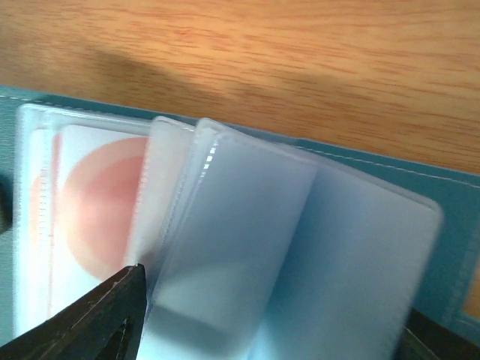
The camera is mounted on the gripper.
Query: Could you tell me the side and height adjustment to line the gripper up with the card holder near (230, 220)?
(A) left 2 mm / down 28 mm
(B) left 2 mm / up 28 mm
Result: B
